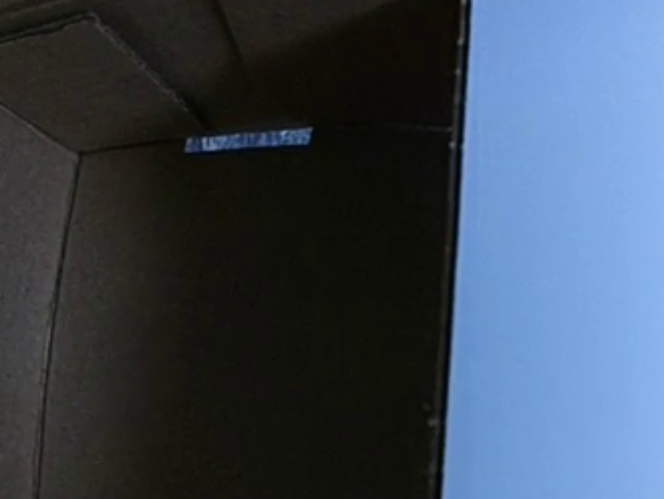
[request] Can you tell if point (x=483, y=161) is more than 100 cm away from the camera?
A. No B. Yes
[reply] A
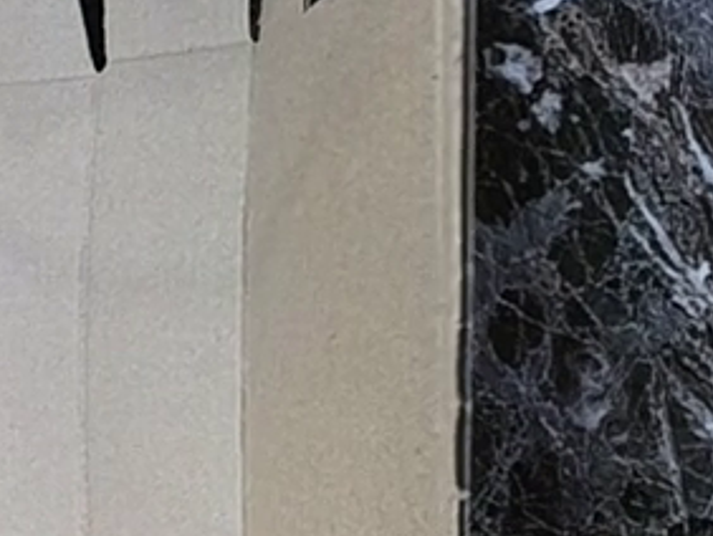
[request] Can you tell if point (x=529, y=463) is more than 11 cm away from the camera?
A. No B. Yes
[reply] B
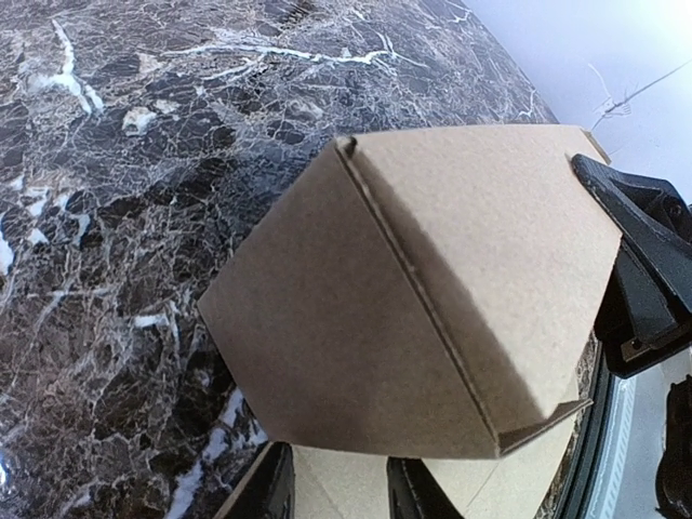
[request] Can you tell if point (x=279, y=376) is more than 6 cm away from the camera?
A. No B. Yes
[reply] B
